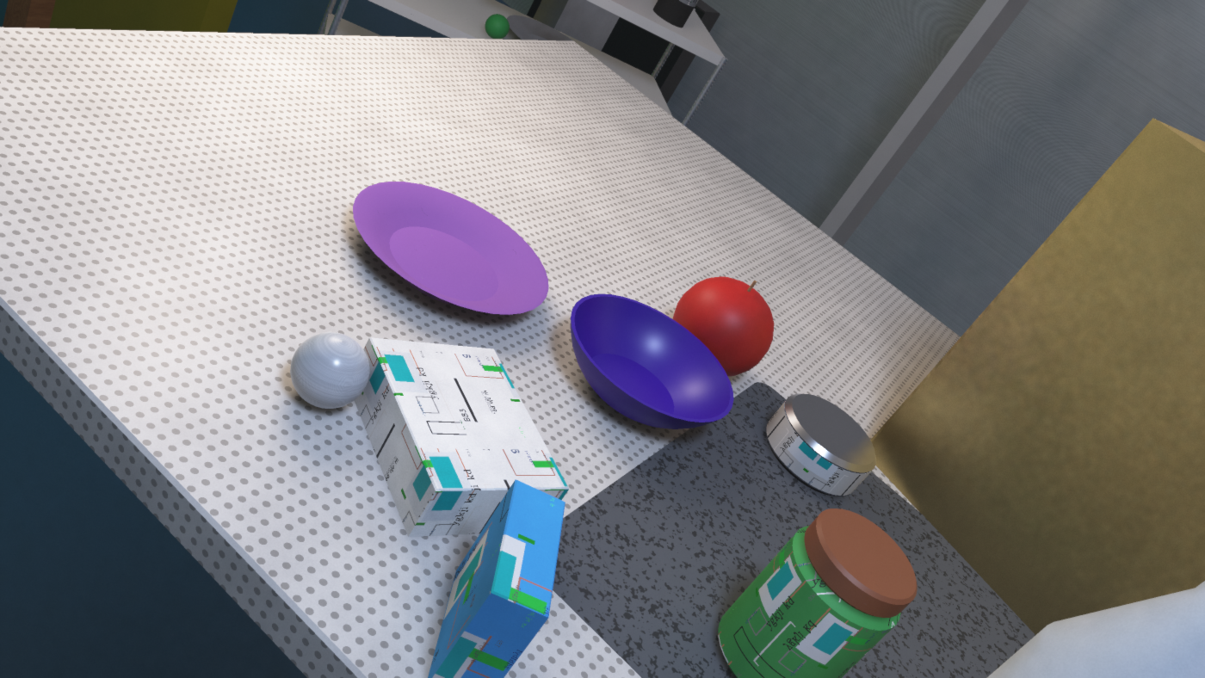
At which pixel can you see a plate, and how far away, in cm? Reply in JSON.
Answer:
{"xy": [450, 248], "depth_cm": 76.5}

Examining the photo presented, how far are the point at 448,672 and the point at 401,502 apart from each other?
0.109m

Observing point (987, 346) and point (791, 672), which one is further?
point (987, 346)

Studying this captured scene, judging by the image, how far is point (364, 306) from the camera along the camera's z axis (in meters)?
0.658

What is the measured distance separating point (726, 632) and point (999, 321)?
0.362 m

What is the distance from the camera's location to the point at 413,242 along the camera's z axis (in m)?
0.744

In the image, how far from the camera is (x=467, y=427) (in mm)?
554

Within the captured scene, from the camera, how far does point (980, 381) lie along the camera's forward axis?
78.4cm

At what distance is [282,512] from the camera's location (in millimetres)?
493

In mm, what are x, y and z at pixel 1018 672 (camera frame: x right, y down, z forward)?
(158, 127, 381)

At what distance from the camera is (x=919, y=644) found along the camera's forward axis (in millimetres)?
676

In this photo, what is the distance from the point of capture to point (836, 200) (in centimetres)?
356.7

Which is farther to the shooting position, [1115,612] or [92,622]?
[92,622]

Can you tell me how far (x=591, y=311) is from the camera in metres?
0.748

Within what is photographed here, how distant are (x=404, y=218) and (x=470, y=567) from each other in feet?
1.145

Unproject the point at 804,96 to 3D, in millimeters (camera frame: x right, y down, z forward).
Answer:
(716, -859, 3545)

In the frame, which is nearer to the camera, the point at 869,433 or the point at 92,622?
the point at 869,433

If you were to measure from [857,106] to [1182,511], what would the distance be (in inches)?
116.39
